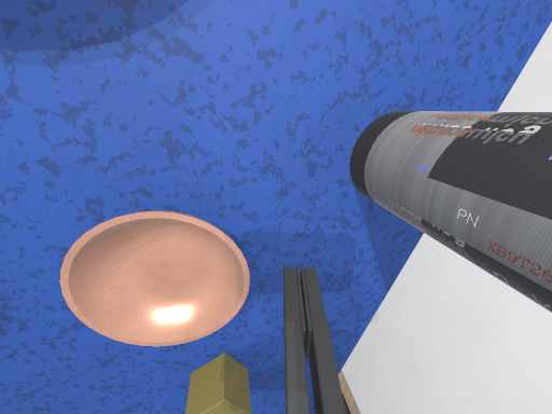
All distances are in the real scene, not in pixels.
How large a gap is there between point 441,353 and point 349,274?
1.104 ft

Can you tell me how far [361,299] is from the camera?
6.95 inches

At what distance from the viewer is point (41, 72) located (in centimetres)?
8.3

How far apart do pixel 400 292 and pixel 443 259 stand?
0.11 metres

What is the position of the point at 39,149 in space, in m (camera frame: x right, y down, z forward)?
(-0.101, -0.025, 0.093)

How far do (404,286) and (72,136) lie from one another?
0.52 m

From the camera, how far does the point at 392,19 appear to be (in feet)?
0.33

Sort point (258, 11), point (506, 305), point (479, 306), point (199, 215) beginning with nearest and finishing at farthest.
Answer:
point (258, 11) → point (199, 215) → point (506, 305) → point (479, 306)

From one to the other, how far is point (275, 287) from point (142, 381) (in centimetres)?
12.5

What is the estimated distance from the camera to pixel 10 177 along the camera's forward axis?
0.310 ft

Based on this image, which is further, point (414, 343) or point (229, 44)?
point (414, 343)

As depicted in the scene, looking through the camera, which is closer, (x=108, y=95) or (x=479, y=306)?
(x=108, y=95)

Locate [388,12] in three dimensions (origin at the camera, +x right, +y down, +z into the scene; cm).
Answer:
(5.1, -8.8, 9.9)

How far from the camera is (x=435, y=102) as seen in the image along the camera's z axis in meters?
0.12

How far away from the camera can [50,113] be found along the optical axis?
89 millimetres

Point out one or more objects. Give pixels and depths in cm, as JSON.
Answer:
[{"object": "bowl", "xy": [154, 278], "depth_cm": 12.5}, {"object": "block", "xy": [219, 388], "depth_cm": 14.7}]

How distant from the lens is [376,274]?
0.552 feet

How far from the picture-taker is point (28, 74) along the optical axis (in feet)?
0.27
